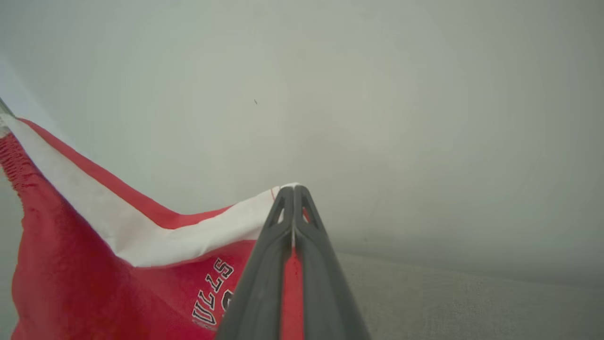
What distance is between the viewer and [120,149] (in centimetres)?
71.1

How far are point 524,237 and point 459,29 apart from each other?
316 millimetres

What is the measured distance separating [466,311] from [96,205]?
384 mm

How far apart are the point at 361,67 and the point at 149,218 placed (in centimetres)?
30.9

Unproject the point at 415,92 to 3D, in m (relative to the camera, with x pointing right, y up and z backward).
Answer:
(0.150, 0.128, -0.305)

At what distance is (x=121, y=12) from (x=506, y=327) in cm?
80.0

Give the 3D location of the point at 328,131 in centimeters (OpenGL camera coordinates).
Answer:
(4.4, 9.5, -38.7)

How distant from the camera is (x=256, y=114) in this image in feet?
1.41

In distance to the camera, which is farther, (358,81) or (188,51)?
(188,51)

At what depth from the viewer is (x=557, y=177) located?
0.28 metres

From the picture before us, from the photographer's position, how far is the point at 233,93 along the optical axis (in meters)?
0.43

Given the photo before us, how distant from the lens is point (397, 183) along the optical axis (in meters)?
0.39

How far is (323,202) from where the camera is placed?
0.47 metres

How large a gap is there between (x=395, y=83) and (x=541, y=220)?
0.29m

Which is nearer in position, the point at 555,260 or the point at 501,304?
the point at 501,304

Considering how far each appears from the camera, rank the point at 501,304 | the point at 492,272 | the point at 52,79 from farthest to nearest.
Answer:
1. the point at 52,79
2. the point at 492,272
3. the point at 501,304

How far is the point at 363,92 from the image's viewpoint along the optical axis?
0.33 meters

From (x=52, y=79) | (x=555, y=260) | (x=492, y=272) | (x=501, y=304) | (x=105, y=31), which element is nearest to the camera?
(x=501, y=304)

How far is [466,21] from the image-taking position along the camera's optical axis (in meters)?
0.25

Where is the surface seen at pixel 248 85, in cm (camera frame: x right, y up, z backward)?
(-9.5, 18.2, -40.5)

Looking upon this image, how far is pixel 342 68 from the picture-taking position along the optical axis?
0.33m

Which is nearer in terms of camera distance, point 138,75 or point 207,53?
point 207,53

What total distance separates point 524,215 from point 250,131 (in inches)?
18.63
